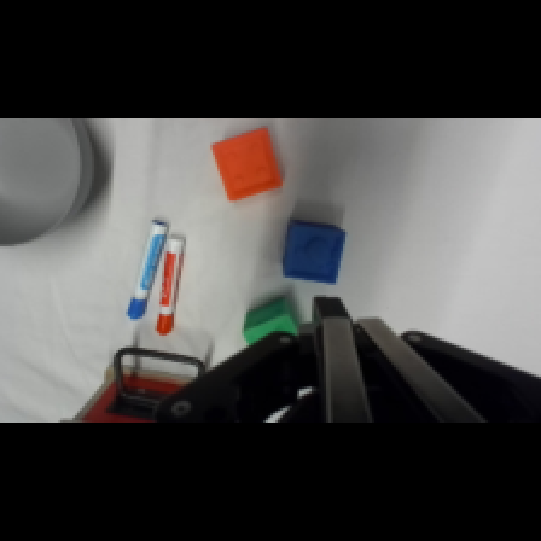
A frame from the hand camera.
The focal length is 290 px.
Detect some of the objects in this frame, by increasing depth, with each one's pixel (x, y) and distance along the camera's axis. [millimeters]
- orange block: [247, 165]; 271 mm
- blue block: [312, 249]; 283 mm
- green block: [274, 317]; 309 mm
- gray bowl: [47, 165]; 320 mm
- red marker: [175, 247]; 328 mm
- blue marker: [148, 269]; 332 mm

